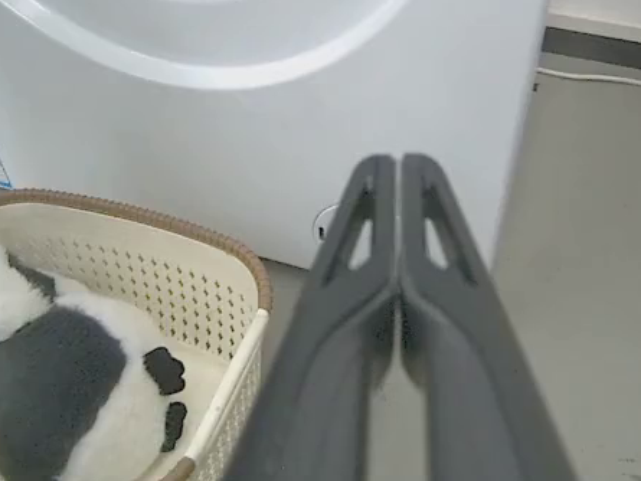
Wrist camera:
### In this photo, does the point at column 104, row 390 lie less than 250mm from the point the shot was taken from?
no

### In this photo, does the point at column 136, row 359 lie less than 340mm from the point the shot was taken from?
no

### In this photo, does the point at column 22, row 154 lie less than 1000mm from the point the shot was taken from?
yes

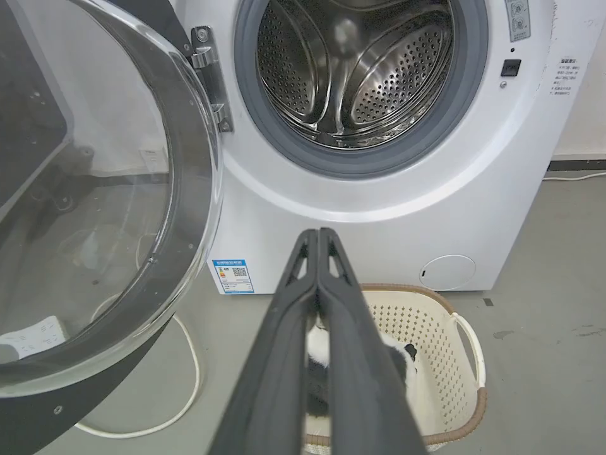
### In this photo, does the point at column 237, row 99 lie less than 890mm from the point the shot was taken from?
yes

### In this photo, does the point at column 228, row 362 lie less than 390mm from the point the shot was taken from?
no

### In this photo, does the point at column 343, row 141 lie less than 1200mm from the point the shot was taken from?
yes

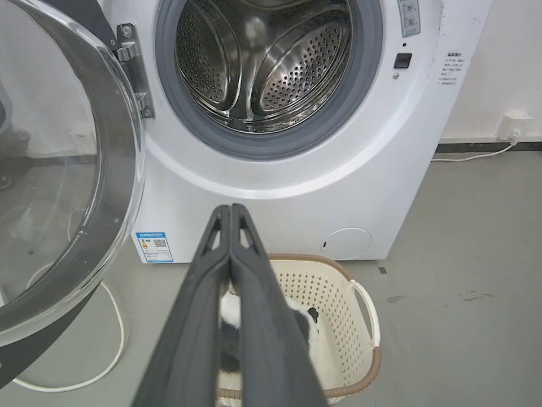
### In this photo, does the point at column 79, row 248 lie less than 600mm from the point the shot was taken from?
yes

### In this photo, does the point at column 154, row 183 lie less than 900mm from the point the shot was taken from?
yes

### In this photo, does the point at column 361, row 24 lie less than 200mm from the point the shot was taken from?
no

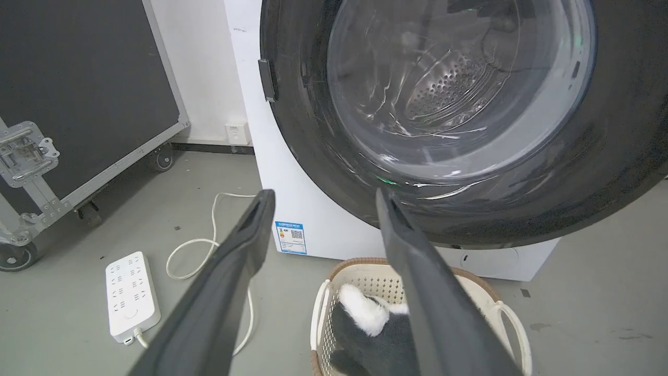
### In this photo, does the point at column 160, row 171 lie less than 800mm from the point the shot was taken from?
no

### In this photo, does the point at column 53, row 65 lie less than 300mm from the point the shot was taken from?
no

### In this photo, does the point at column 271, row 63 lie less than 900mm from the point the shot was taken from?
yes

